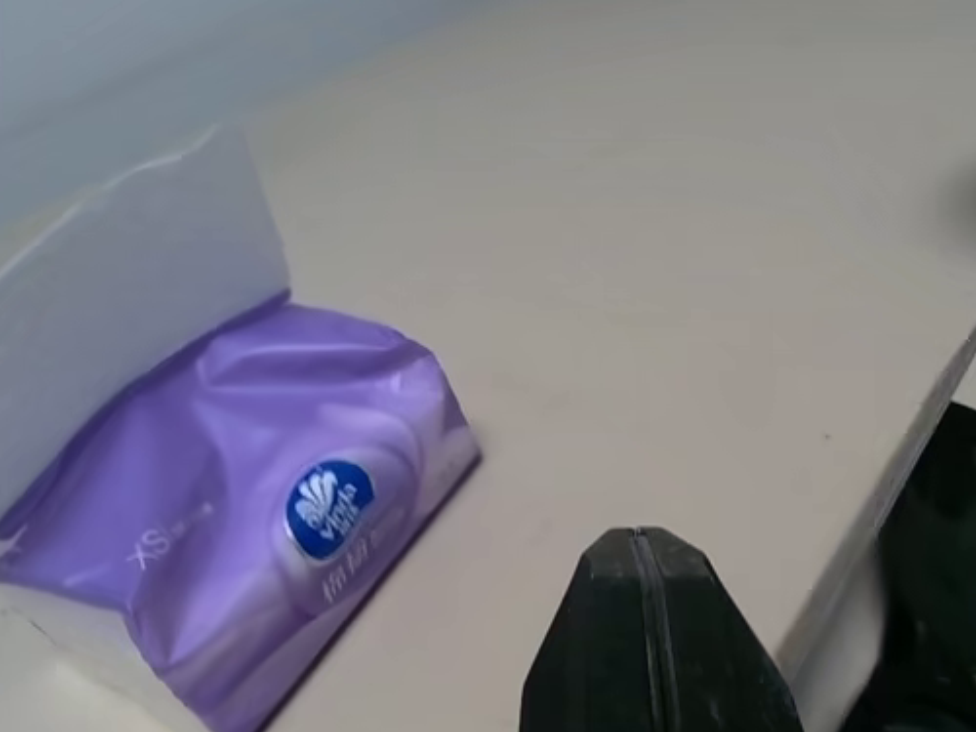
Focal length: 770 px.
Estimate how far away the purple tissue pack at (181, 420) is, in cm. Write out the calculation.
Real span ≈ 11.3 cm
Endpoints: (6, 266), (372, 588)
Span in the image = √((372 − 6)² + (588 − 266)²) = 487 px
Depth = focal length × real span / span in the image = 770 × 11.3 / 487 = 17.9 cm
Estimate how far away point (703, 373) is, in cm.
25.8
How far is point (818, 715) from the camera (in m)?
0.156
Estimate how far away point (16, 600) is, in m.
0.185
